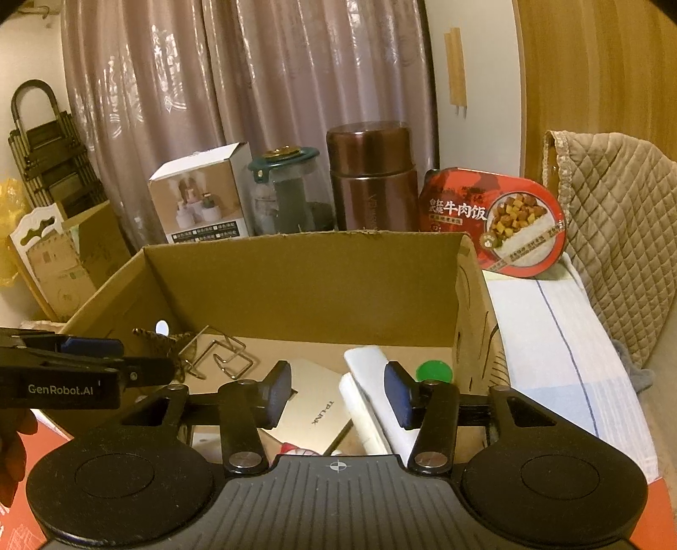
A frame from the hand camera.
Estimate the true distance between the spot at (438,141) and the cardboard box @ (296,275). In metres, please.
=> About 1.114 metres.
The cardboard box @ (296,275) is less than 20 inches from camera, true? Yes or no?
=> Yes.
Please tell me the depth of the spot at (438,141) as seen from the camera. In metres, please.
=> It's roughly 1.121 metres from the lens.
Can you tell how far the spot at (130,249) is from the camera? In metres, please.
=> Estimated at 1.624 metres.
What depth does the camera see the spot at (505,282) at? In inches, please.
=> 14.6 inches, roughly.
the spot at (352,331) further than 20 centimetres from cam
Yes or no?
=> Yes.
